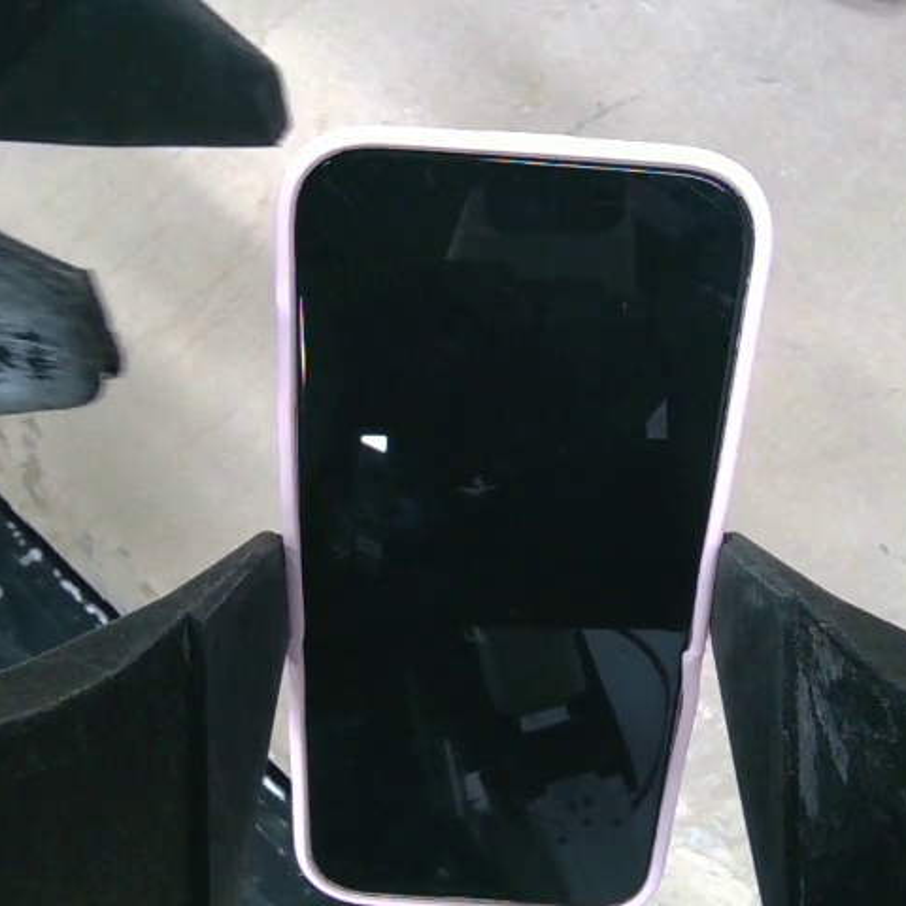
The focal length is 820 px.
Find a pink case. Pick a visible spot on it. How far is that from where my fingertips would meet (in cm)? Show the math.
Where the fingertips would meet: at (500, 550), depth ≈ 15.0 cm
Pink case: at (516, 474), depth ≈ 13.3 cm
Forward = object depth - fingertip depth = 13.3 - 15.0 = -1.7 cm
Right of the fingertips ≈ 0.3 cm
Down from the fingertips ≈ -1.4 cm
Distance = sqrt(forward^2 + right^2 + down^2) = sqrt((-1.7)^2 + 0.3^2 + (-1.4)^2) = 2.2 cm
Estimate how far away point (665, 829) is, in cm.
15.8
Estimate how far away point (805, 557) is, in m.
0.27
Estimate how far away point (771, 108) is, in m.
0.26
